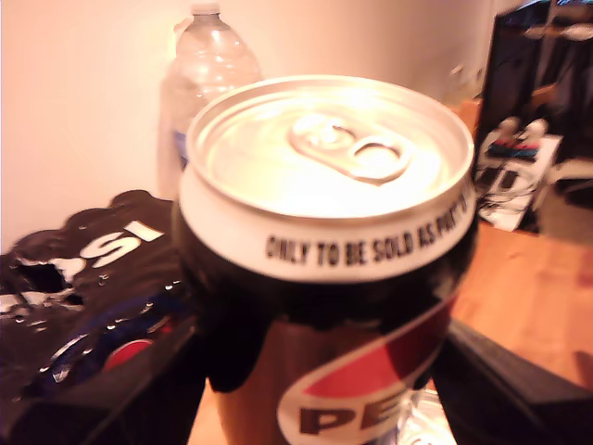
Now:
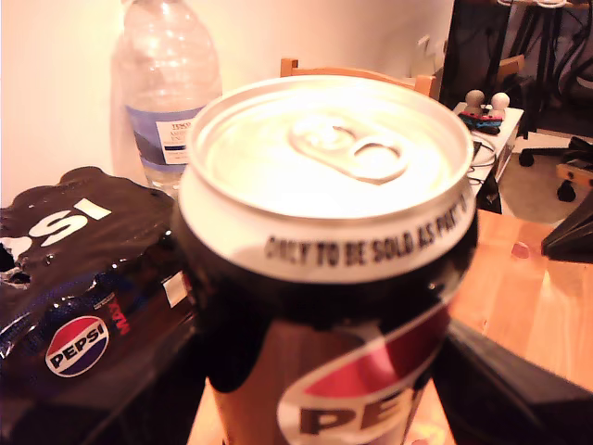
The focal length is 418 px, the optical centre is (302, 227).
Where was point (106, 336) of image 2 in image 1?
hidden
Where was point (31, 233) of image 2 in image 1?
[82, 254]
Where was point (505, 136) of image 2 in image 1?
[541, 166]
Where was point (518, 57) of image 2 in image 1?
[549, 88]
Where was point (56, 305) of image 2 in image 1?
[109, 327]
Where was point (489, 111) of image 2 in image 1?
[524, 141]
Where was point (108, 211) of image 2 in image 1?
[159, 233]
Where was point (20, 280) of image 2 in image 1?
[73, 301]
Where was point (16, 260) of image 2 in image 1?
[68, 281]
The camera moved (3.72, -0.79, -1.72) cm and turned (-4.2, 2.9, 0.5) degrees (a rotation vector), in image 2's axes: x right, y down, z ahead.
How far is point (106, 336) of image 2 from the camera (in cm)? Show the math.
Same point in image 1: hidden, so can't triangulate
Estimated depth ≈ 41.6 cm
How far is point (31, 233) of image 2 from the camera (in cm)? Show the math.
Same point in image 1: (82, 254)
Lens distortion: small
With the camera's turn undone = (82, 254) rotated by (4.2, -2.9, -0.5) degrees = (55, 226)
Parallax in x = 55 - 31 = 24 px
Pixels from centre = 55 - 302 = -247 px
Depth = (focal length · move right - pixels from centre · move ahead) / parallax = (418 · 3.72 - (-247) · (-1.72)) / 24 = (1554.96 - 424.84) / 24 = 1130.12 / 24 = 47.1 cm
